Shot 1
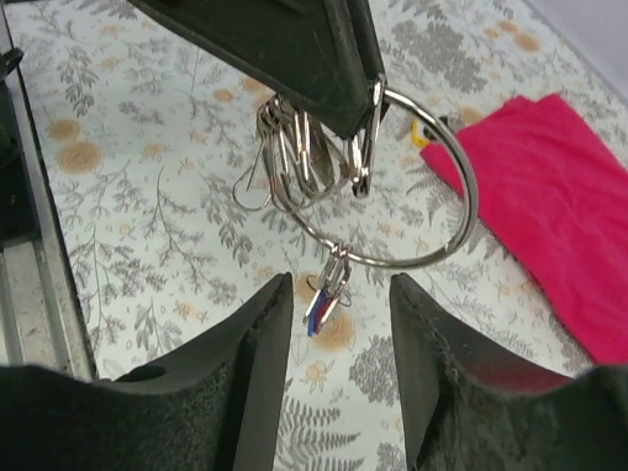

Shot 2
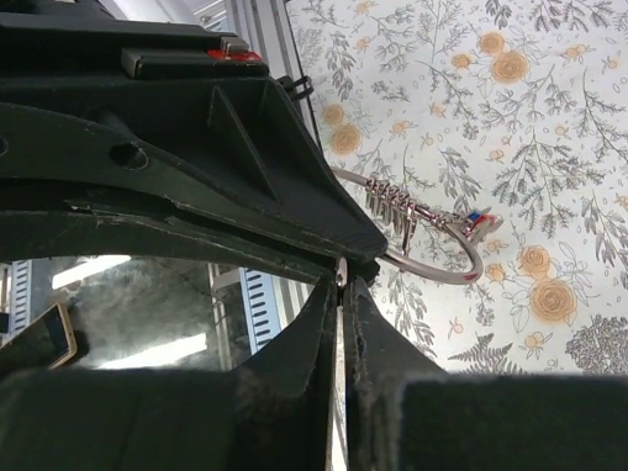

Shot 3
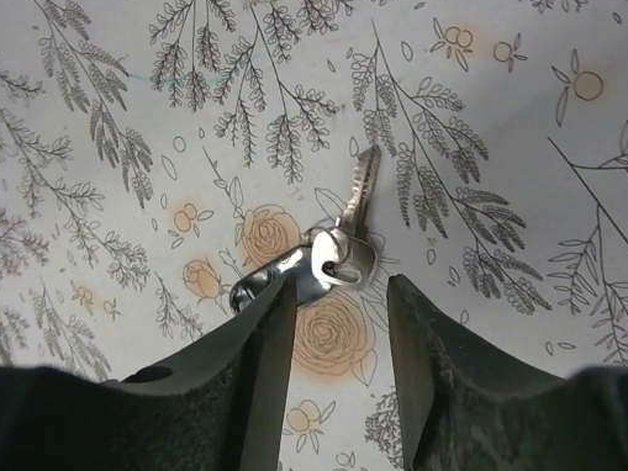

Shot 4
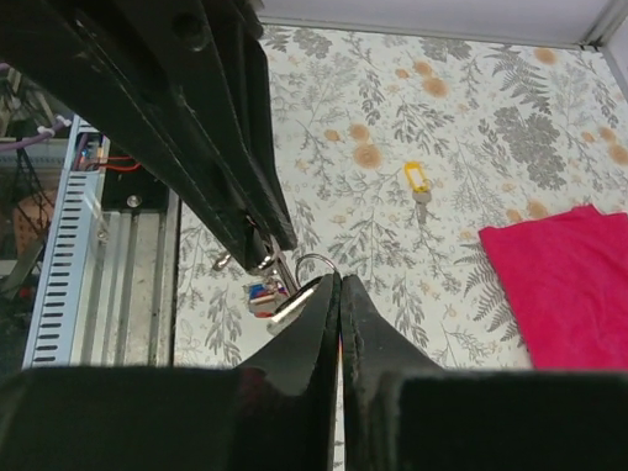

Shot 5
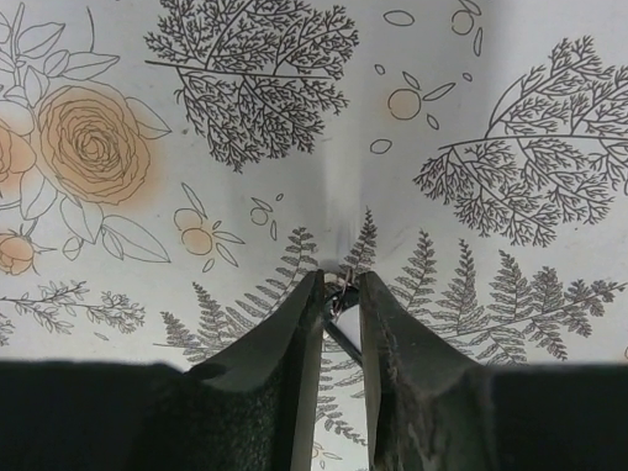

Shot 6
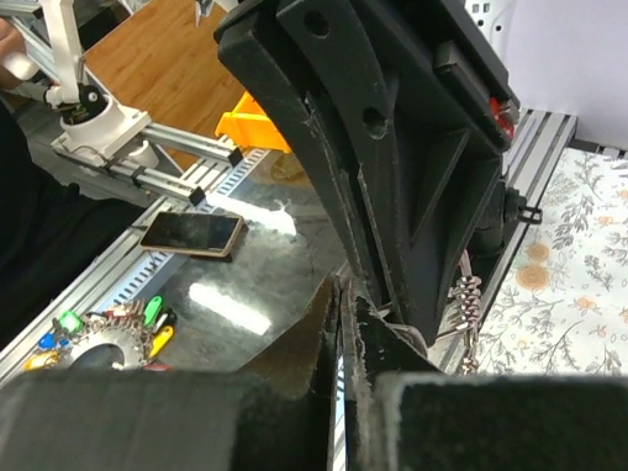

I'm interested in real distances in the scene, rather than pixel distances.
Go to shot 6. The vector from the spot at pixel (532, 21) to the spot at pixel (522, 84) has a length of 112 millimetres.
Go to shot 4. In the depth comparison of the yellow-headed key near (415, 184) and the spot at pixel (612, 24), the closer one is the yellow-headed key near (415, 184).
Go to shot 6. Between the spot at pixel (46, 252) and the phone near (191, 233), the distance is 356 millimetres.
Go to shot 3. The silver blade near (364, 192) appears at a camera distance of 174 millimetres.
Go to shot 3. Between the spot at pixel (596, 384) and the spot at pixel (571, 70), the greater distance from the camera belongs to the spot at pixel (571, 70).
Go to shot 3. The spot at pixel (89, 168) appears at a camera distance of 222 millimetres.
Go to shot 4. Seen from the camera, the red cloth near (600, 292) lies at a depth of 565 millimetres.
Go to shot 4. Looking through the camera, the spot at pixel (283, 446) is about 45 millimetres away.
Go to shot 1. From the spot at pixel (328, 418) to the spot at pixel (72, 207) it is 293 millimetres.
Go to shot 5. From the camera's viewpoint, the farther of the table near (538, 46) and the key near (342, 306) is the key.
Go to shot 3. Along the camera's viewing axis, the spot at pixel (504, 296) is 162 millimetres out.
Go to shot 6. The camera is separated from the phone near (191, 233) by 782 millimetres.
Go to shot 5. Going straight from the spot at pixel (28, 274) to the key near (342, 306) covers 117 millimetres.
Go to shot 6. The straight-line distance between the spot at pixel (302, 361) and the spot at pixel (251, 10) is 113 millimetres.
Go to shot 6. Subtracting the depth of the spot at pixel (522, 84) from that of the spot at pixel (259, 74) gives -618 millimetres.
